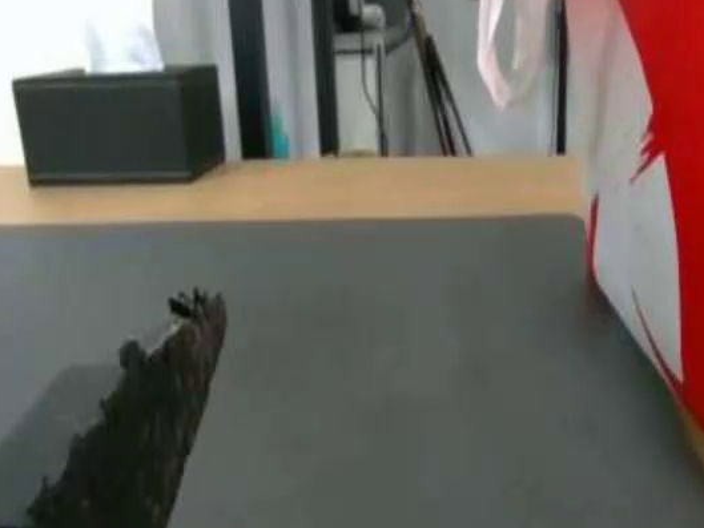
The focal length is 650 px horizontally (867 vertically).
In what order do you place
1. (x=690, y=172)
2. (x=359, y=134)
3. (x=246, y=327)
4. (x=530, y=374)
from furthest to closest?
(x=359, y=134), (x=246, y=327), (x=530, y=374), (x=690, y=172)

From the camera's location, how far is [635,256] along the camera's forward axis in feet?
1.045

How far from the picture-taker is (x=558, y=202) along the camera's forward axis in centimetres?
64.9

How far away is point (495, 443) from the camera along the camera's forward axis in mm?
317

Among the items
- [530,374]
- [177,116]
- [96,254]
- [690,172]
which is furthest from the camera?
[177,116]

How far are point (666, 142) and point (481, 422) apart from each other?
0.140m

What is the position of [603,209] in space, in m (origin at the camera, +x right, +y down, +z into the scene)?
(0.144, -0.023, 0.355)

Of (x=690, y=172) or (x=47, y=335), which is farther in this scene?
(x=47, y=335)

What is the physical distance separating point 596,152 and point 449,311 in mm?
140

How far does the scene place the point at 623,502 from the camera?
27.0 cm

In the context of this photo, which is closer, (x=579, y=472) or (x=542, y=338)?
(x=579, y=472)

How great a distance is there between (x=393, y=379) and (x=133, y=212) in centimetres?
42.9

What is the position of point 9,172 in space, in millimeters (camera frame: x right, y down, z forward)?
(-448, -89, 935)

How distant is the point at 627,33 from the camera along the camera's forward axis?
294mm

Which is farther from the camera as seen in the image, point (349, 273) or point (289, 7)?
point (289, 7)

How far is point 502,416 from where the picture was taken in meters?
0.336

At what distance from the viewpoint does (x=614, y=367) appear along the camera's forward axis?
36.3 centimetres

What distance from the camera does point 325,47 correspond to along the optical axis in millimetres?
1558

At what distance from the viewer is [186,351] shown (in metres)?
0.117

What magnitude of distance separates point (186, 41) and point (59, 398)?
1.026 meters

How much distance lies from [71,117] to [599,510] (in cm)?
73.0

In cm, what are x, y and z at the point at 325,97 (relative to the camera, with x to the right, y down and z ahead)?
(-5.4, -29.4, 158.3)

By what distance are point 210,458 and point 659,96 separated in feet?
0.824
